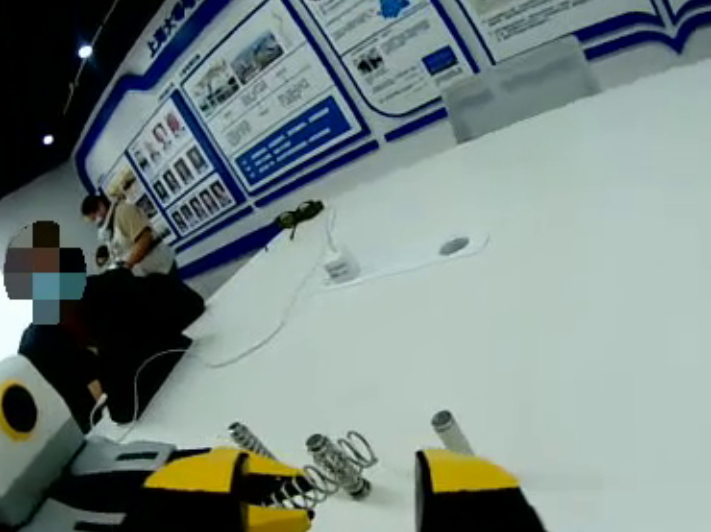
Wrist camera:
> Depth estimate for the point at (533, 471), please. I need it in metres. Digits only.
0.19
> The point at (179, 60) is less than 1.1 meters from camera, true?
No
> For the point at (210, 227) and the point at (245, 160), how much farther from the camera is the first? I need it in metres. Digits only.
0.62
